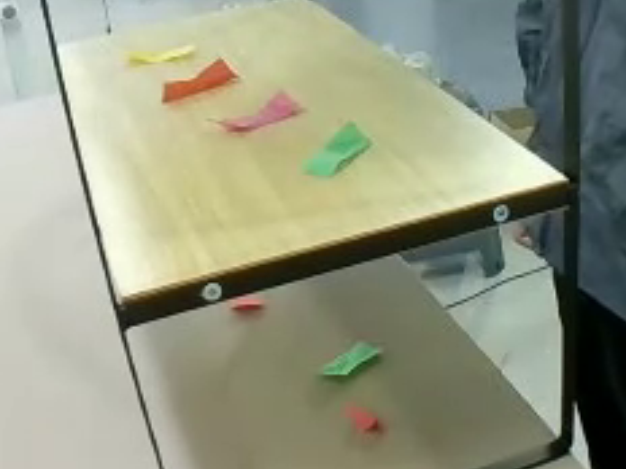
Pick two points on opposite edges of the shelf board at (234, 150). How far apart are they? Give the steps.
Physical size: about 20.0 cm
Opposite edges: (87, 188), (448, 96)
Size in the image = sqrt((448 - 87)^2 + (188 - 96)^2) = 373 px
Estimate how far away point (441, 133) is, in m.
0.491
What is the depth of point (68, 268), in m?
0.722
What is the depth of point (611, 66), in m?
0.595
